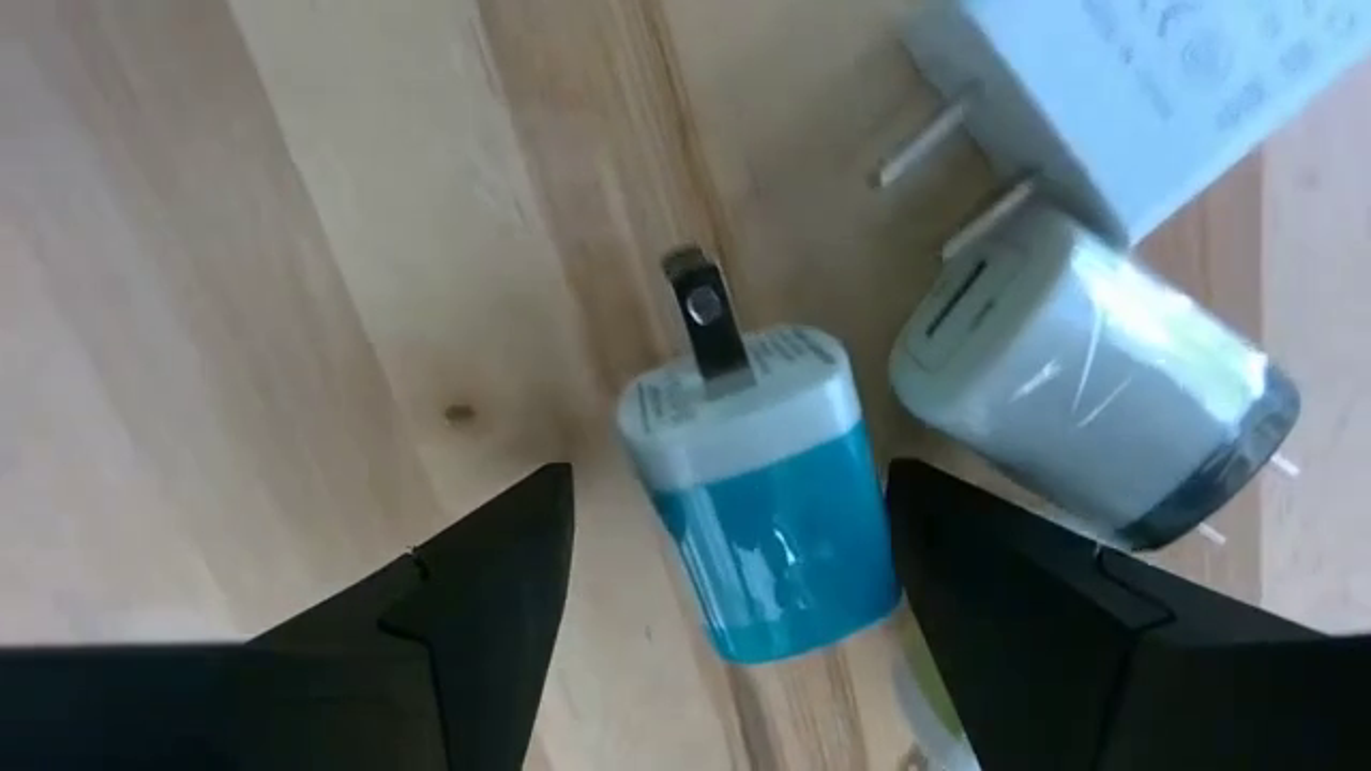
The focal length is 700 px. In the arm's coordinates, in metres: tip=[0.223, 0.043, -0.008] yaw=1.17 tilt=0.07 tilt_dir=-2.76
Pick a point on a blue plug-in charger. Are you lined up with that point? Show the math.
Blue plug-in charger: pixel (740, 418)
Going straight down, the gripper lands at: (748, 501)
Error right in the image ≈ -0.003 m
Error up in the image ≈ 0.023 m
Image right, in the arm's axes = (cos(yaw), sin(yaw)) = (cos(1.17), sin(1.17)) = (0.390, 0.921)
Image up, in the arm's axes = (-sin(yaw), cos(yaw)) = (-0.921, 0.390)
Move = error right × image right + error up × image up = -0.003 × (0.390, 0.921) + 0.023 × (-0.921, 0.390) = (-0.022, 0.006) m
Goal = tip + move = (0.223, 0.043) + (-0.022, 0.006) = (0.201, 0.049) m
Length of the move = √((-0.022)² + 0.006²) = 0.023 m
Lined up (within 0.02 m)? 0.023 ≥ 0.02, so no
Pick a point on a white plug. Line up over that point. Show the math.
White plug: pixel (1117, 95)
Going straight down, the gripper lands at: (748, 501)
Error right in the image ≈ 0.035 m
Error up in the image ≈ 0.058 m
Image right, in the arm's axes = (cos(yaw), sin(yaw)) = (cos(1.17), sin(1.17)) = (0.390, 0.921)
Image up, in the arm's axes = (-sin(yaw), cos(yaw)) = (-0.921, 0.390)
Move = error right × image right + error up × image up = 0.035 × (0.390, 0.921) + 0.058 × (-0.921, 0.390) = (-0.040, 0.055) m
Goal = tip + move = (0.223, 0.043) + (-0.040, 0.055) = (0.183, 0.098) m
Length of the move = √((-0.040)² + 0.055²) = 0.068 m
Lined up before moving (within 0.02 m)? 0.068 ≥ 0.02, so no
